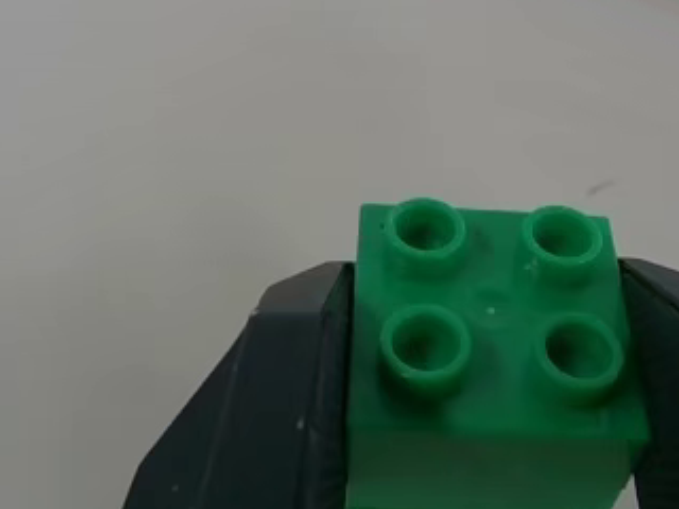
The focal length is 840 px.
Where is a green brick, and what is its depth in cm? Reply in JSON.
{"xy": [497, 384], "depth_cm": 8.4}
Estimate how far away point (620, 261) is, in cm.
9.6
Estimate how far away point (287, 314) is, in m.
0.08
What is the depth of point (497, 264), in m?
0.10
